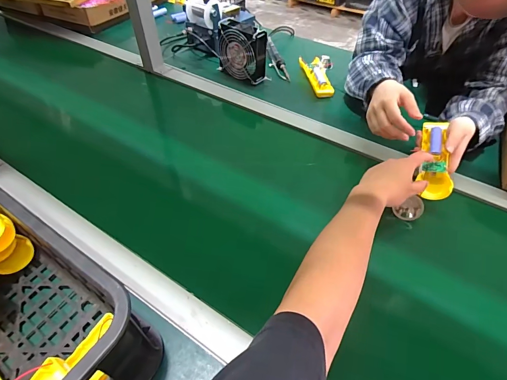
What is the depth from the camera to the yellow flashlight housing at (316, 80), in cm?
77.9
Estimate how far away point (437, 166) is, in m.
0.516
